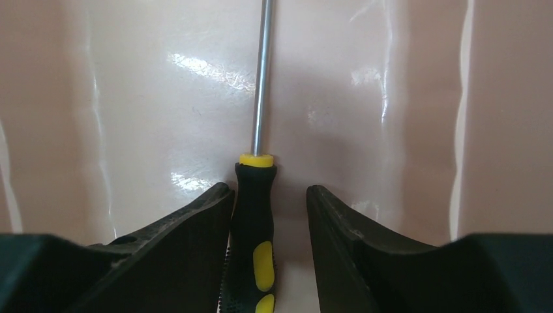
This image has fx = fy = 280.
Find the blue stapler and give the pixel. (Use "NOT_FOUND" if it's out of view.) NOT_FOUND
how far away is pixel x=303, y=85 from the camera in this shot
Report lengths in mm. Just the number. 132
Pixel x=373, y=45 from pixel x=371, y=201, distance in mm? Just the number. 74
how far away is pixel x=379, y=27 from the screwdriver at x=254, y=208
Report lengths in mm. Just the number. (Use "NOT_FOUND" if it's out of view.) 102
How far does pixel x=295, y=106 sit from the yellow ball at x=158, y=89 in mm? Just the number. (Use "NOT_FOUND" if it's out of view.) NOT_FOUND
